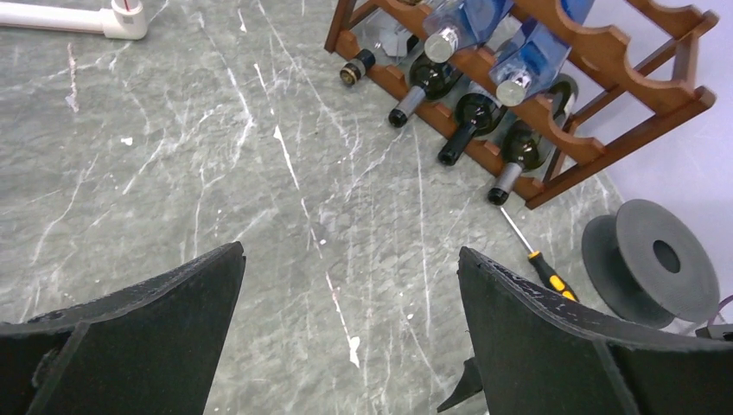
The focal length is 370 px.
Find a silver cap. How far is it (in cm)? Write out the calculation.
Location: (441, 43)
Edge pixels: (426, 55), (458, 36)
Span in the image = √((458 - 426)² + (55 - 36)²) = 37 px
True span ≈ 4.1 cm
Distance = focal length · true span / span in the image = 370 · 4.1 / 37 = 41.0 cm
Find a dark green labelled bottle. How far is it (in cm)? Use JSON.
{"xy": [480, 111], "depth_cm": 57.2}
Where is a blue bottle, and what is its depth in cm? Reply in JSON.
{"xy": [462, 22], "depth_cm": 45.2}
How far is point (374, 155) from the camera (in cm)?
55.0
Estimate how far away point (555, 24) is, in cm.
41.4
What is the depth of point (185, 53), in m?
0.51
